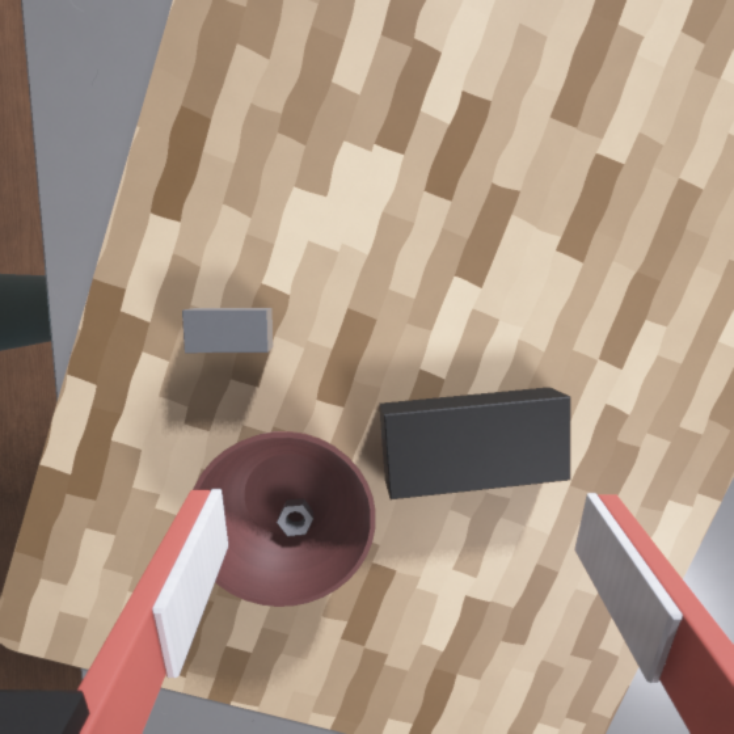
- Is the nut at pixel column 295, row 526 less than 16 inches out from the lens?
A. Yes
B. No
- A
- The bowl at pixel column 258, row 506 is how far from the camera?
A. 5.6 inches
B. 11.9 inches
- B
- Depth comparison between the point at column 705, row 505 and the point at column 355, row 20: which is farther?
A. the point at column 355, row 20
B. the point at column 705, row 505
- B
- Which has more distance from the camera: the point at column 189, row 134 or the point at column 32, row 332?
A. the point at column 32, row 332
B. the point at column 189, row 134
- A
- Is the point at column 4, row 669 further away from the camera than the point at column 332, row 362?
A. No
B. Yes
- B
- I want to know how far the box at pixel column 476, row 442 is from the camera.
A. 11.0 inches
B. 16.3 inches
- A
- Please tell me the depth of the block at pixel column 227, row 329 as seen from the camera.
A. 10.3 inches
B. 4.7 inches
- A
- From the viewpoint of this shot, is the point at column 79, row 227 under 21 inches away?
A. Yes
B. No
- A
